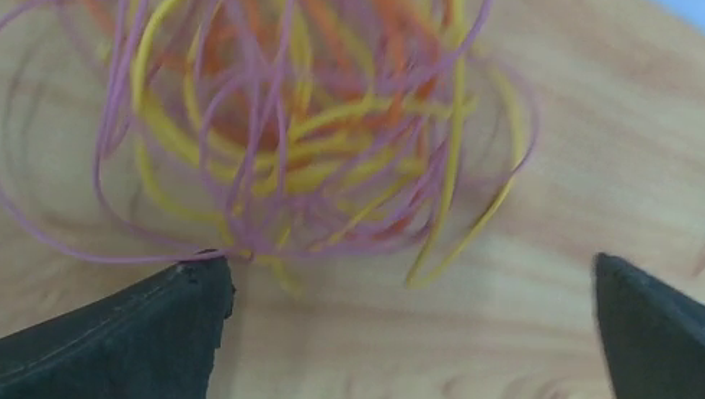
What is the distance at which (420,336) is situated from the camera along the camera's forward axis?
18.7cm

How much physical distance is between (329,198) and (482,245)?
0.054 metres

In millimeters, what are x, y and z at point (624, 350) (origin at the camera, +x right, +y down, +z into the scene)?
(56, 31, 121)

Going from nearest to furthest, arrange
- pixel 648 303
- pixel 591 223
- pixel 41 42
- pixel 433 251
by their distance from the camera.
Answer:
pixel 648 303 → pixel 41 42 → pixel 433 251 → pixel 591 223

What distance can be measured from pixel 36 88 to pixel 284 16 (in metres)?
0.059

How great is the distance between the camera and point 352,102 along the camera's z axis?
17.0 cm

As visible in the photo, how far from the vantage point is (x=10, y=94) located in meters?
0.144

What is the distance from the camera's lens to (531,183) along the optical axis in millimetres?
199

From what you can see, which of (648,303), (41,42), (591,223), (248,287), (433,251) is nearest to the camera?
(648,303)

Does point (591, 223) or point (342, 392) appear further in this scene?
point (591, 223)

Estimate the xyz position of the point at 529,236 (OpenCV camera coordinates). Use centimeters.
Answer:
(5.9, 1.2, 20.0)

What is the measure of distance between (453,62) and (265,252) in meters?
0.078

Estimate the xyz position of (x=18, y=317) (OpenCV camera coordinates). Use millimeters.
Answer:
(-73, 26, 147)

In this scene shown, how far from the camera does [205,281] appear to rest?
13.7cm

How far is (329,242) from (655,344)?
0.093 metres

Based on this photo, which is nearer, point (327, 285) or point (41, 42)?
point (41, 42)

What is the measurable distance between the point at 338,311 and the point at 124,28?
0.295 ft

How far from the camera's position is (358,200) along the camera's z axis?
17.5cm

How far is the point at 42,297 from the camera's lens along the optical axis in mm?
149

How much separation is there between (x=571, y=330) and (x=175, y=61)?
0.504 ft

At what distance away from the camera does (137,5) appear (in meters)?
0.151

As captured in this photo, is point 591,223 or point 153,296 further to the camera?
point 591,223

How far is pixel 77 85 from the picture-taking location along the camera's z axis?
5.82 inches
